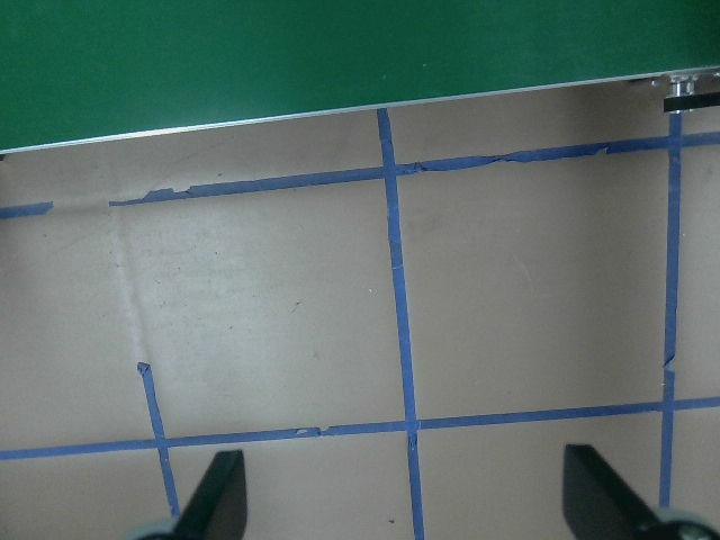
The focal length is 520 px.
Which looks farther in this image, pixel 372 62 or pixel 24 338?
pixel 24 338

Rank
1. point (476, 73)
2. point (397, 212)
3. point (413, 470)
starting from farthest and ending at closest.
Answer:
1. point (413, 470)
2. point (397, 212)
3. point (476, 73)

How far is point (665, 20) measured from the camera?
348 millimetres

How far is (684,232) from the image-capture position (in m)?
0.449

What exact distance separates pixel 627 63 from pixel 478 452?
1.173 ft

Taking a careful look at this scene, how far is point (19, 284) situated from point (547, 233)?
482 millimetres

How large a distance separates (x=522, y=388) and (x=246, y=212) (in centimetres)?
30.0

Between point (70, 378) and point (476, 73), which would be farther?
point (70, 378)

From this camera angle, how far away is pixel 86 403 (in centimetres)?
50.6

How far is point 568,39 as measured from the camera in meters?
0.352

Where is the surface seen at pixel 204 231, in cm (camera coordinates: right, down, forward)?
(-14.3, -3.4, 46.4)

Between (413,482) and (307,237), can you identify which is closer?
(307,237)

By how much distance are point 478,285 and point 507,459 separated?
0.583 ft

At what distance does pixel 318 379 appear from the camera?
49.2cm

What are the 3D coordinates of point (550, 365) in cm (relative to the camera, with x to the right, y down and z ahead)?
(17.2, 8.8, 48.0)

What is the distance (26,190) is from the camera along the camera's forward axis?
461 millimetres

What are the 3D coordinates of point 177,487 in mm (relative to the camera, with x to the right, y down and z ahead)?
(-189, 220, 524)

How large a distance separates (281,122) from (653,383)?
41.0cm

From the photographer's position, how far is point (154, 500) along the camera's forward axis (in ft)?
1.733

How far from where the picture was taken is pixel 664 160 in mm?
436

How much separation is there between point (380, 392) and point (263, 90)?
11.27 inches

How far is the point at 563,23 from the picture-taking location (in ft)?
1.151

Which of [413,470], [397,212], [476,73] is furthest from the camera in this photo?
[413,470]
